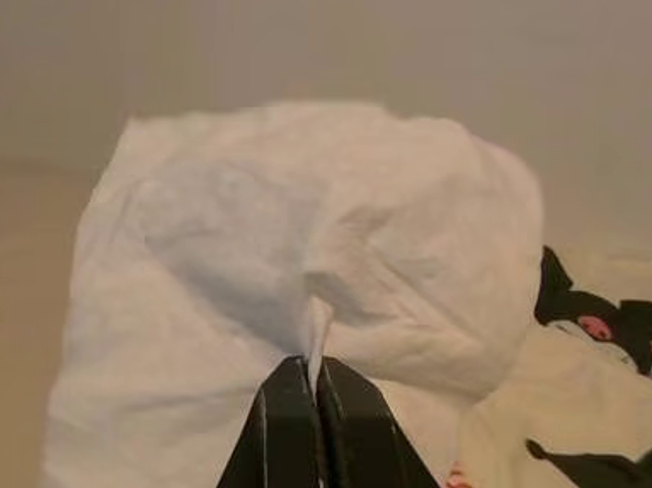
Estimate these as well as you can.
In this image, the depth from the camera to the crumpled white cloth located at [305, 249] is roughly 12.6 centimetres.
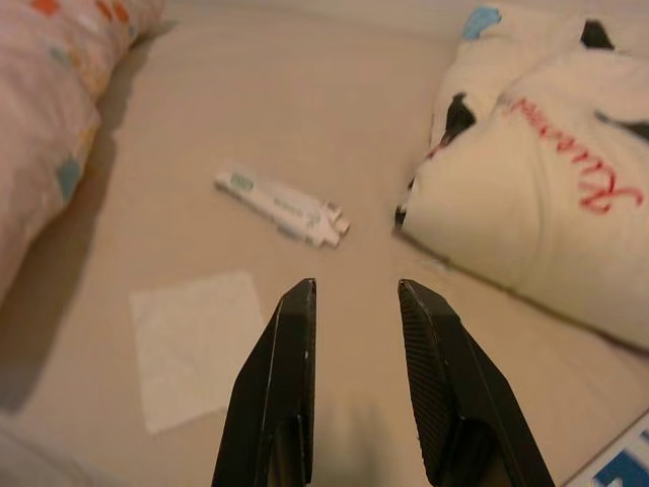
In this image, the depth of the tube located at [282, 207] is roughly 41.0 centimetres.
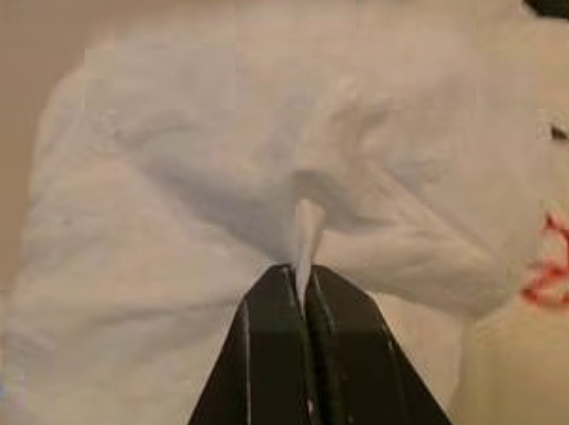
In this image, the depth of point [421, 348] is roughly 13.6 centimetres.
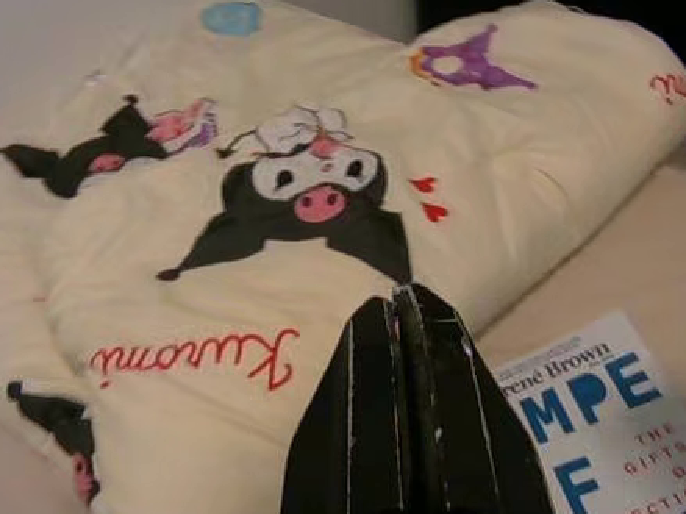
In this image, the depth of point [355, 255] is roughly 52.7 centimetres.
